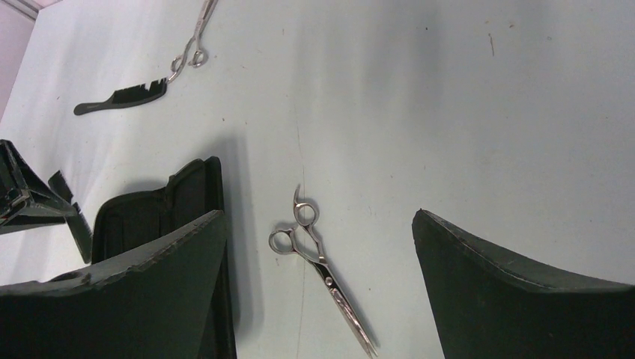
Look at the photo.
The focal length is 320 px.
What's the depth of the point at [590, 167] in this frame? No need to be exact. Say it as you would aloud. Ten inches
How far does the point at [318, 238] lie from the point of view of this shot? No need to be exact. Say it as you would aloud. Twelve inches
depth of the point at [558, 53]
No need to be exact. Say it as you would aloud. Eleven inches
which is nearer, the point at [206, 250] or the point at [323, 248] The point at [206, 250]
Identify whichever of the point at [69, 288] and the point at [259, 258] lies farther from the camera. The point at [259, 258]
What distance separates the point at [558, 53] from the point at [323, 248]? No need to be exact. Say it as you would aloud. Eleven inches
